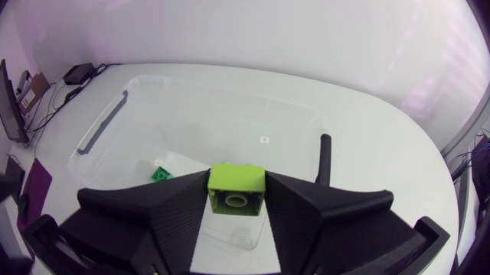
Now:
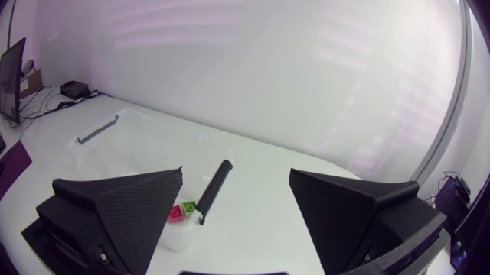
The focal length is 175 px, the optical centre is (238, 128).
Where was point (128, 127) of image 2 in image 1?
[146, 100]
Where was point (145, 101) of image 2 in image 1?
[162, 57]
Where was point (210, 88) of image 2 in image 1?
[243, 22]
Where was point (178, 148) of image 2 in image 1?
[230, 116]
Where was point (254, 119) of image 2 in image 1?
[303, 54]
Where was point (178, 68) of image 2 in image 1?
[195, 7]
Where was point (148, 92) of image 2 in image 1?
[164, 45]
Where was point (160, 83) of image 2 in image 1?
[175, 31]
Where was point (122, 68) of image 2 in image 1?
[124, 29]
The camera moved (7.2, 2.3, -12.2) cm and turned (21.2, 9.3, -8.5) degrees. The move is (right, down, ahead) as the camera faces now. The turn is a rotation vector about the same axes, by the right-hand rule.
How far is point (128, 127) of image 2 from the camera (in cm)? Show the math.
In image 1: (146, 100)
Lens distortion: too large to triangulate
Depth: about 35.3 cm
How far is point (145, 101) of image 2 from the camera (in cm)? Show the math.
In image 1: (162, 57)
Lens distortion: too large to triangulate
Depth: about 73.0 cm
